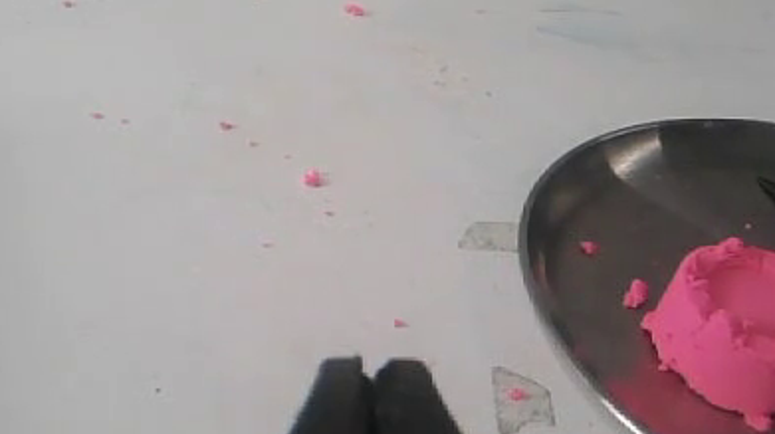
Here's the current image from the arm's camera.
**For the quickest grab of the pink dough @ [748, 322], should the gripper parked at the left or right edge of the picture be used?**
Right

**Which half, top or bottom, does the pink dough occupy after the frame is given a three-quarter turn anticlockwise?**
Bottom

